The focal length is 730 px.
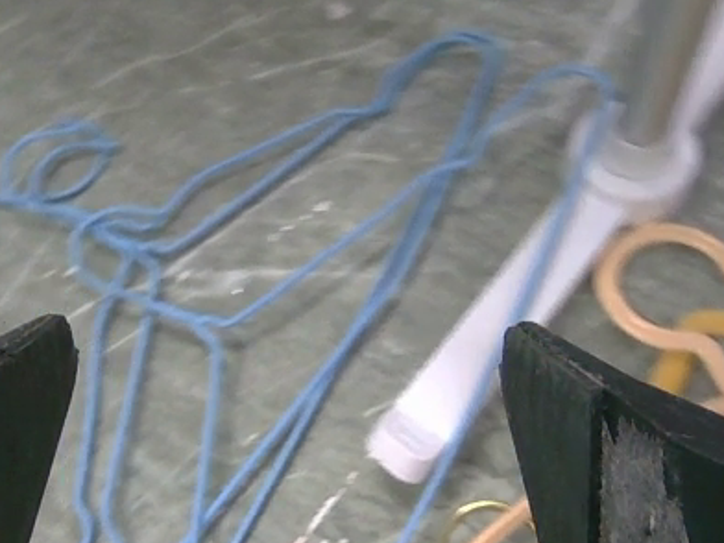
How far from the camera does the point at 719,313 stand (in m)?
0.335

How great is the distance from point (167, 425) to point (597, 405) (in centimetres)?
28.7

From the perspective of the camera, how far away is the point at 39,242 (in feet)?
1.330

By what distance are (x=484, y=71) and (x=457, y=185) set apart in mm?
75

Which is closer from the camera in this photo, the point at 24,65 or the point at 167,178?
the point at 167,178

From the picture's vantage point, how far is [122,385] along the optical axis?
36.5 centimetres

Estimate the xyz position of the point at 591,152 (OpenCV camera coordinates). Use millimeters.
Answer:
(108, -56, 347)

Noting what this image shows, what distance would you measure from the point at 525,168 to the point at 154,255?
8.01 inches

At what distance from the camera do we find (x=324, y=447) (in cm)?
33.9

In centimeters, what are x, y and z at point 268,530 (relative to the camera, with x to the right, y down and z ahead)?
(-4.2, 11.6, 32.8)

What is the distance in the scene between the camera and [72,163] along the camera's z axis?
16.71 inches

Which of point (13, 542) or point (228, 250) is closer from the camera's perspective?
point (13, 542)

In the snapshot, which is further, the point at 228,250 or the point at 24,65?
the point at 24,65

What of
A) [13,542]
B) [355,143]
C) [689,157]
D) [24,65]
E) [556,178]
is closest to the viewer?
[13,542]

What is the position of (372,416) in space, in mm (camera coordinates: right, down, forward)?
(4, 67, 342)

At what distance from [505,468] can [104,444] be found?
7.55 inches

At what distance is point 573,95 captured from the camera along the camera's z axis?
15.56 inches

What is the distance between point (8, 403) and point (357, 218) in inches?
10.94

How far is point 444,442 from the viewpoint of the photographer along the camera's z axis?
313mm

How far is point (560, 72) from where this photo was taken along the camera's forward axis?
401 mm

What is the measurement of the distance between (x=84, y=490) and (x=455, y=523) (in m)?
0.176

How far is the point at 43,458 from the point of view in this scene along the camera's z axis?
0.432ft

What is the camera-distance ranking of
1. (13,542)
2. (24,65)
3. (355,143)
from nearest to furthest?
(13,542)
(355,143)
(24,65)
